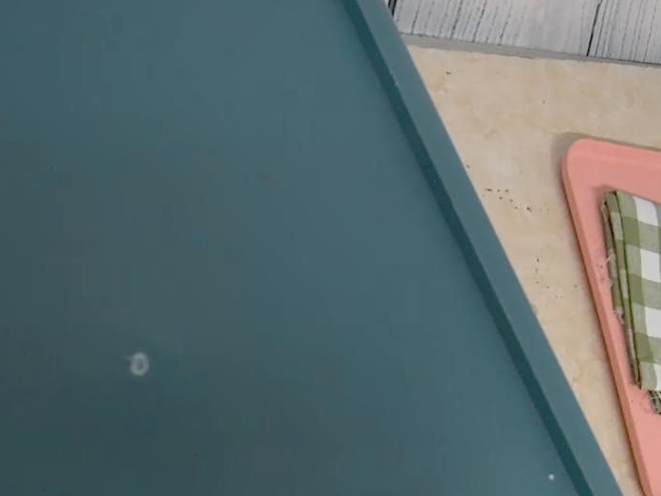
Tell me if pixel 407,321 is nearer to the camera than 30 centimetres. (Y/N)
Y.

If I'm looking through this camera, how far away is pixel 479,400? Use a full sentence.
The camera sees pixel 479,400 at a depth of 14.6 centimetres.

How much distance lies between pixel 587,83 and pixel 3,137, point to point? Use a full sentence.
The 3D distance between pixel 587,83 and pixel 3,137 comes to 56.6 centimetres.

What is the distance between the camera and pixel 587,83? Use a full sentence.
The range from the camera to pixel 587,83 is 60.1 centimetres.

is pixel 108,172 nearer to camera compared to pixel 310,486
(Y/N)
N.

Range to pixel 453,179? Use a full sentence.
Pixel 453,179 is at a depth of 16.9 centimetres.

